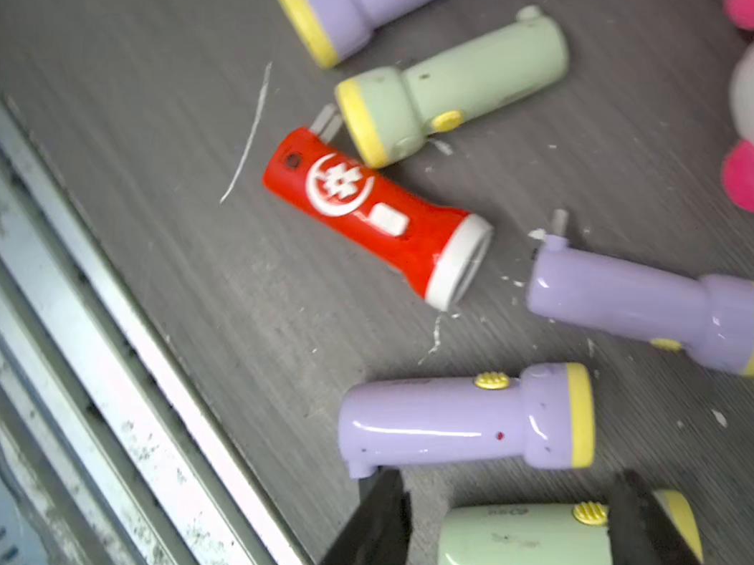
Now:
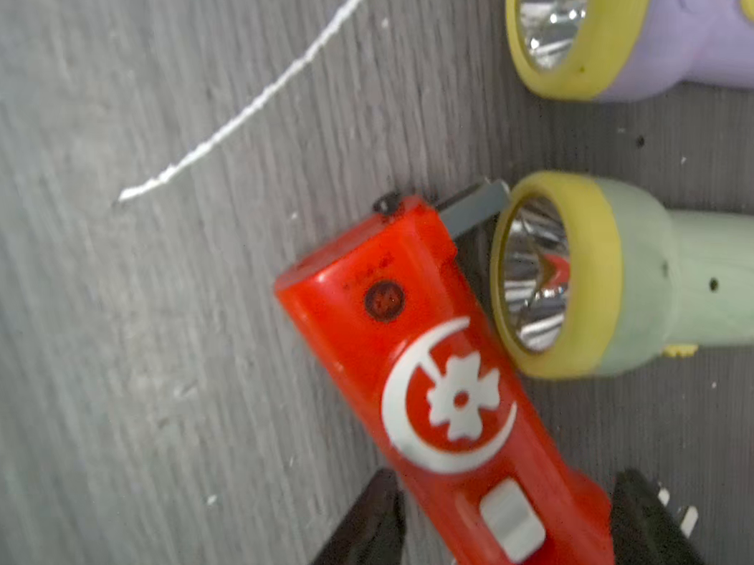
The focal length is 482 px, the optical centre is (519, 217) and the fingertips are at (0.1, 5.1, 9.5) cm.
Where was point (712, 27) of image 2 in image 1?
out of view
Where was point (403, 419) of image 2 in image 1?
[319, 200]
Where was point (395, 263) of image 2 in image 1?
[291, 147]
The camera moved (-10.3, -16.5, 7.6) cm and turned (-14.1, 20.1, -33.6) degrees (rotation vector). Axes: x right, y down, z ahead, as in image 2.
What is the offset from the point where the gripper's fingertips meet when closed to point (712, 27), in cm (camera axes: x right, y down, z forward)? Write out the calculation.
In image 1: out of view, so can't triangulate
Depth ≈ 9.6 cm
Right of the camera ≈ 3.8 cm
Down from the camera ≈ -3.5 cm
From the fingertips = (right, down, depth) − fingertips = (3.8, -3.5, 9.6) − (0.1, 5.1, 9.5) = (3.7, -8.6, 0.1) cm
Would closing now pinch that exact spot? no
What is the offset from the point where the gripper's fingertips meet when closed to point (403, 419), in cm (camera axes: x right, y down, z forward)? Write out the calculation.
In image 1: (319, 200)
Lens distortion: small
With the camera's turn undone = (319, 200) rotated by (14.1, -20.1, 33.6) degrees = (161, -143)
Parallax in y = -143 − 419 = -562 px
Pixels from centre = -143 − 217 = -360 px
Depth = (focal length × move down − pixels from centre × move ahead) / parallax = (482 × (-16.5) − (-360) × 7.6) / (-562) = (-7953 − (-2736)) / (-562) = -5217 / (-562) = 9.3 cm
Right of the camera ≈ -2.2 cm
Down from the camera ≈ 3.6 cm
From the fingertips = (right, down, depth) − fingertips = (-2.2, 3.6, 9.3) − (0.1, 5.1, 9.5) = (-2.3, -1.5, -0.2) cm
Would closing now pinch that exact spot? maybe
